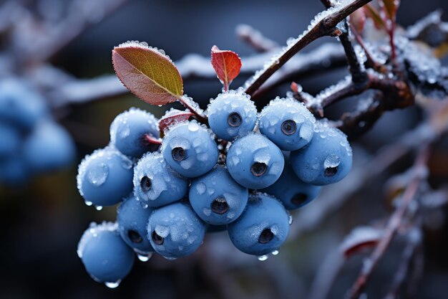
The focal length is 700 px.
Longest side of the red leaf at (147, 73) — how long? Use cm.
1.9 cm.
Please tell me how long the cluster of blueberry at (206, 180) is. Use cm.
6.3 cm.
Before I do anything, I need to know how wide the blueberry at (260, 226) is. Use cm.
1.4 cm.
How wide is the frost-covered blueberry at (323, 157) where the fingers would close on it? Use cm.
1.4 cm.
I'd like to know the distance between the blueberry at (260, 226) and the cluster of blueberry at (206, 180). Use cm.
1.7 cm.
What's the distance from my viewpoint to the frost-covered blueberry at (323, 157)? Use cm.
15.5 cm.
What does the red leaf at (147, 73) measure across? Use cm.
1.1 cm.
